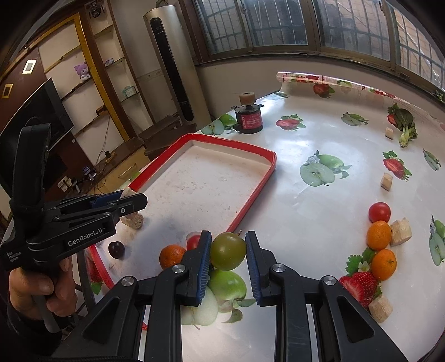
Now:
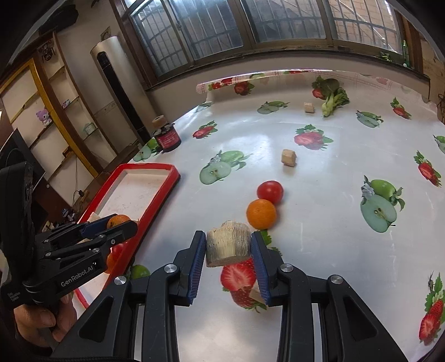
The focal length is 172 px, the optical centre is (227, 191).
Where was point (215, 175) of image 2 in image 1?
[319, 178]
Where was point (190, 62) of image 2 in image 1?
[249, 47]
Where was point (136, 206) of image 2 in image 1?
[216, 190]
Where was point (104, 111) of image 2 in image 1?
[148, 77]
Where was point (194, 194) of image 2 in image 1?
[298, 193]
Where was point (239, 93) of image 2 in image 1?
[318, 93]
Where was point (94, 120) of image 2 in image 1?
[136, 84]
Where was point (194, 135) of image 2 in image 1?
[277, 124]
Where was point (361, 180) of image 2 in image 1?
[430, 218]
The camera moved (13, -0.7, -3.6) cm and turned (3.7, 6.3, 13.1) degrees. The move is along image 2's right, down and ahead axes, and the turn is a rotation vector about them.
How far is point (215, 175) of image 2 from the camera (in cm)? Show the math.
Same point in image 1: (319, 178)
Lens distortion: too large to triangulate
Depth by eye ≈ 29.3 cm
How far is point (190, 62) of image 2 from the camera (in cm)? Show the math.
Same point in image 1: (249, 47)
Lens distortion: too large to triangulate
Depth by eye ≈ 132.0 cm
